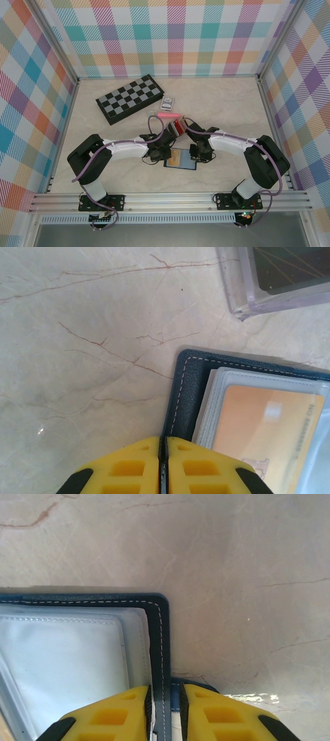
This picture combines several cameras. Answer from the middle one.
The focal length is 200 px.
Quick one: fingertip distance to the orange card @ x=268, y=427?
5.1 cm
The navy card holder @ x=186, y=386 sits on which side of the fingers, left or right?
Right
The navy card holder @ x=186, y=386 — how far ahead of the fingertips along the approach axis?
1.0 cm
